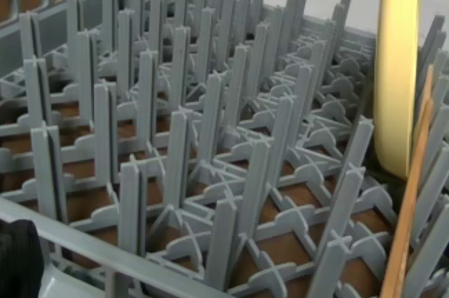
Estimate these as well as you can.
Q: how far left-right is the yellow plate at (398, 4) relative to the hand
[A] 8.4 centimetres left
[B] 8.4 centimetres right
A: B
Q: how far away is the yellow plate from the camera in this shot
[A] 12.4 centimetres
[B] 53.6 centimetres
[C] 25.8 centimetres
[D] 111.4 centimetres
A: C
